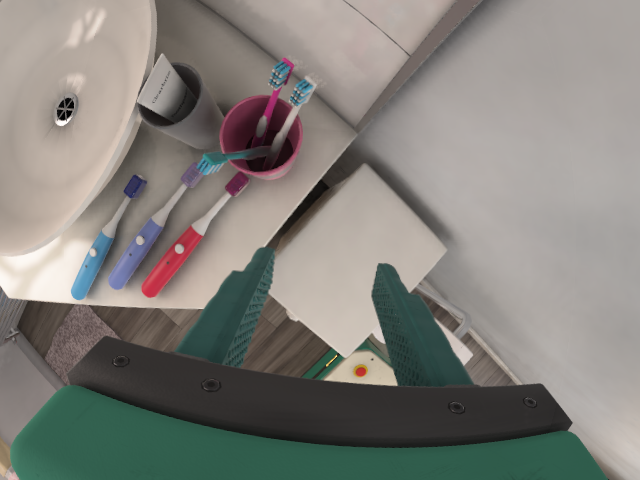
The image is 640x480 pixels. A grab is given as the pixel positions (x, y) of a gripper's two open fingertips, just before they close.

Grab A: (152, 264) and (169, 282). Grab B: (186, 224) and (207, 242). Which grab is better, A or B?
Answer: B

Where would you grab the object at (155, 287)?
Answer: [[182, 224], [206, 248]]

